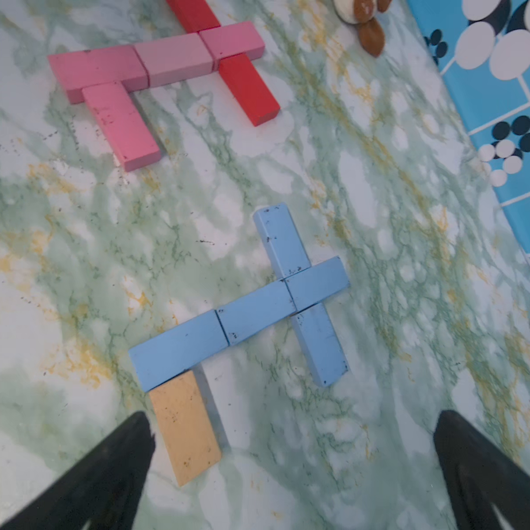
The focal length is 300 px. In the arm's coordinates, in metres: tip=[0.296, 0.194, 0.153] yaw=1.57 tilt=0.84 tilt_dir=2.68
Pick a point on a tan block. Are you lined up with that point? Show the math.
Tan block: at (192, 446)
Spot straight below the gripper: (200, 380)
Error right in the image: about -0.005 m
Error up in the image: about -0.037 m
Image right, in the arm's axes = (cos(yaw), sin(yaw)) = (cos(1.57), sin(1.57)) = (0.001, 1.000)
Image up, in the arm's axes = (-sin(yaw), cos(yaw)) = (-1.000, 0.001)
Move = error right * image right + error up * image up = -0.005 * (0.001, 1.000) + (-0.037) * (-1.000, 0.001) = (0.037, -0.005) m
New position = tip + move = (0.296, 0.194) + (0.037, -0.005) = (0.333, 0.189) m
Length of the move = sqrt(0.037^2 + (-0.005)^2) = 0.037 m
Lined up (within 0.02 m)? 0.037 >= 0.02, so no
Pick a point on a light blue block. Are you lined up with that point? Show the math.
Light blue block: at (321, 280)
Spot straight below the gripper: (200, 380)
Error right in the image: about 0.096 m
Error up in the image: about 0.077 m
Image right, in the arm's axes = (cos(yaw), sin(yaw)) = (cos(1.57), sin(1.57)) = (0.001, 1.000)
Image up, in the arm's axes = (-sin(yaw), cos(yaw)) = (-1.000, 0.001)
Move = error right * image right + error up * image up = 0.096 * (0.001, 1.000) + 0.077 * (-1.000, 0.001) = (-0.077, 0.096) m
New position = tip + move = (0.296, 0.194) + (-0.077, 0.096) = (0.219, 0.290) m
Length of the move = sqrt((-0.077)^2 + 0.096^2) = 0.123 m
Lined up (within 0.02 m)? 0.123 >= 0.02, so no
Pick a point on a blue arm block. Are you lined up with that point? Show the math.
Blue arm block: at (274, 223)
Spot straight below the gripper: (200, 380)
Error right in the image: about 0.051 m
Error up in the image: about 0.121 m
Image right, in the arm's axes = (cos(yaw), sin(yaw)) = (cos(1.57), sin(1.57)) = (0.001, 1.000)
Image up, in the arm's axes = (-sin(yaw), cos(yaw)) = (-1.000, 0.001)
Move = error right * image right + error up * image up = 0.051 * (0.001, 1.000) + 0.121 * (-1.000, 0.001) = (-0.121, 0.051) m
New position = tip + move = (0.296, 0.194) + (-0.121, 0.051) = (0.175, 0.245) m
Length of the move = sqrt((-0.121)^2 + 0.051^2) = 0.131 m
Lined up (within 0.02 m)? 0.131 >= 0.02, so no
